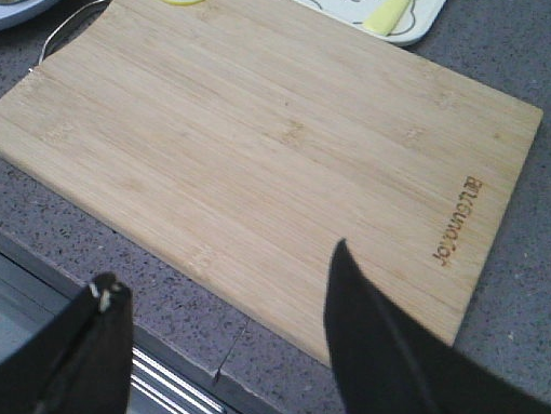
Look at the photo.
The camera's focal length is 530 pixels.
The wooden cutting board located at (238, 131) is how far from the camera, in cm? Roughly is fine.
37 cm

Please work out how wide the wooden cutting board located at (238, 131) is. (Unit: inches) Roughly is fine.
13 in

